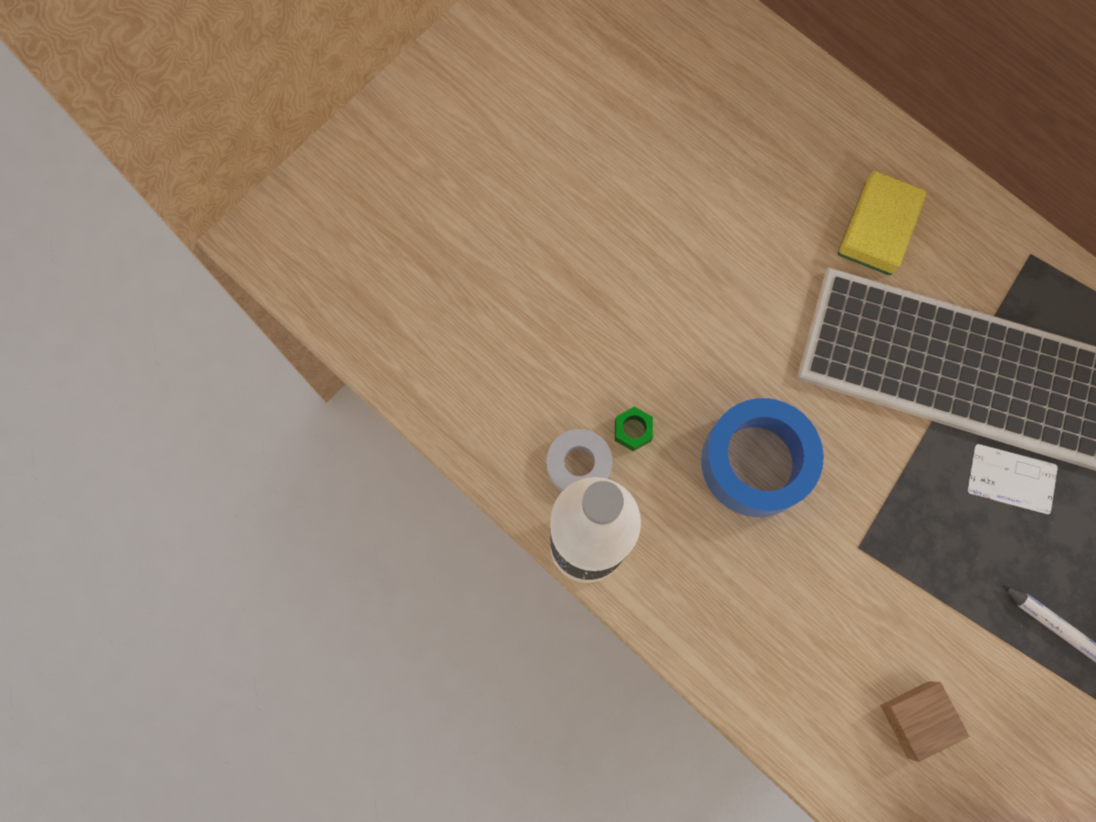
Seen from the camera, the card at x=1012, y=479 lies at a depth of 1007 mm.
The card at x=1012, y=479 and the spot at pixel x=809, y=346 are 249 mm apart.
Taking depth into account, the nut at x=634, y=416 and the block at x=924, y=721 are 406 mm apart.
